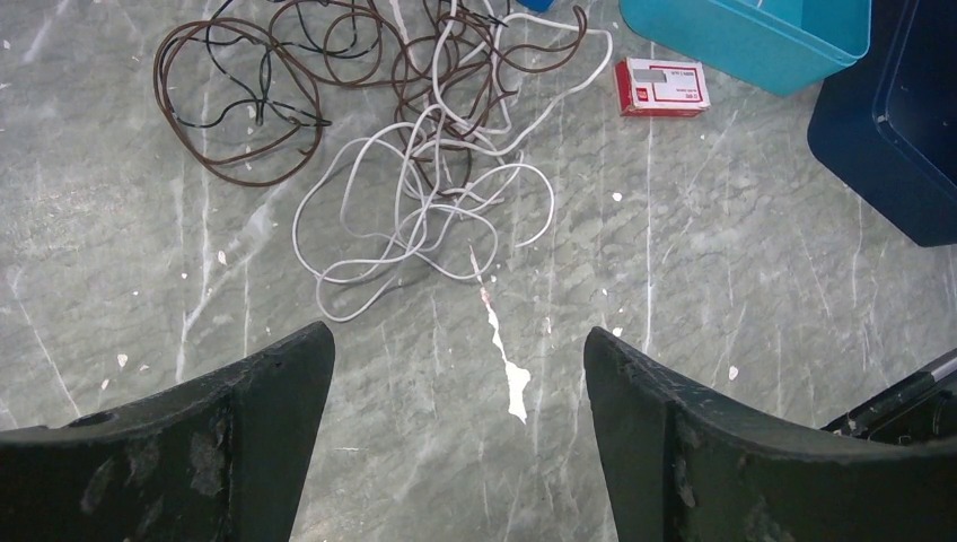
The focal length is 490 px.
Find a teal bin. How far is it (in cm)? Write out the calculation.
Pixel: (779, 42)
Edges: (668, 47), (868, 47)
Size in the image = 868 - 668 = 200 px
Physical size ≈ 14.7 cm
Depth = focal length · physical size / size in the image = 490 · 14.7 / 200 = 36.0 cm
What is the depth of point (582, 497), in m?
0.313
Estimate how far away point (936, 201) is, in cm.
39.7
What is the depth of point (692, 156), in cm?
37.1
